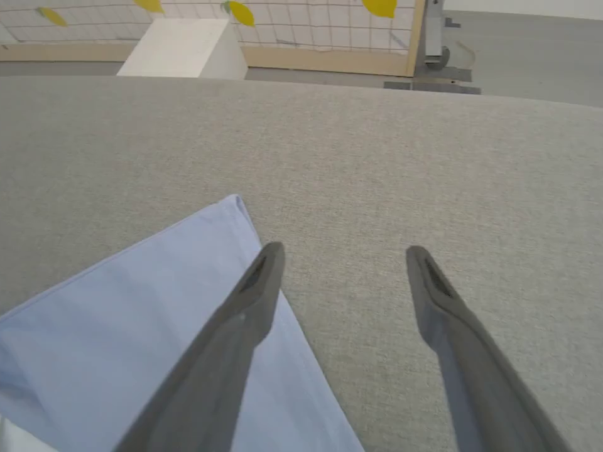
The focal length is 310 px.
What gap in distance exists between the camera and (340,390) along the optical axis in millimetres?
198

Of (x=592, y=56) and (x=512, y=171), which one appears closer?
(x=512, y=171)

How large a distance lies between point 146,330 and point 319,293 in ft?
0.41

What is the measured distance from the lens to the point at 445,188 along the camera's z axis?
0.823ft

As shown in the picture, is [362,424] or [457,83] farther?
[457,83]

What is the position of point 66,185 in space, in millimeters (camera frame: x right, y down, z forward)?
(-227, -39, 316)

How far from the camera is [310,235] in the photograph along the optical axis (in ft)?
0.81

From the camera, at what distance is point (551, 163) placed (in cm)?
25.0

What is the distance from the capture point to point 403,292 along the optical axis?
217mm

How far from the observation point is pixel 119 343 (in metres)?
0.23

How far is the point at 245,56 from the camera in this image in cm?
89.4

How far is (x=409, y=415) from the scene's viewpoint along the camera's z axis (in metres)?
0.18

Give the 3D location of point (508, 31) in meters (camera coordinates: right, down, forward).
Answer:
(0.598, -0.566, 0.821)

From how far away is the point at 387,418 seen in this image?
187 mm

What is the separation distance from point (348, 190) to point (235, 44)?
76.9 centimetres

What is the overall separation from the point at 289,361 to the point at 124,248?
0.559 ft

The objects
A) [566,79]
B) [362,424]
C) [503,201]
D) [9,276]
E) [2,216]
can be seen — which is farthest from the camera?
[566,79]

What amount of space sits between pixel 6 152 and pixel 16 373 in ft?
0.83

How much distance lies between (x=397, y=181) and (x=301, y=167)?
0.09 meters

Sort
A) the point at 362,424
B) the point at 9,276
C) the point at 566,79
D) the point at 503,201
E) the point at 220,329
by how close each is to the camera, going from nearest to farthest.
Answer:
the point at 220,329
the point at 362,424
the point at 503,201
the point at 9,276
the point at 566,79

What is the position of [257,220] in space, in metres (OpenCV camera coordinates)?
(-0.036, -0.004, 0.263)

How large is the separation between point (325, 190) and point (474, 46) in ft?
2.90

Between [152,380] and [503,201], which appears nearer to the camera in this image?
[152,380]
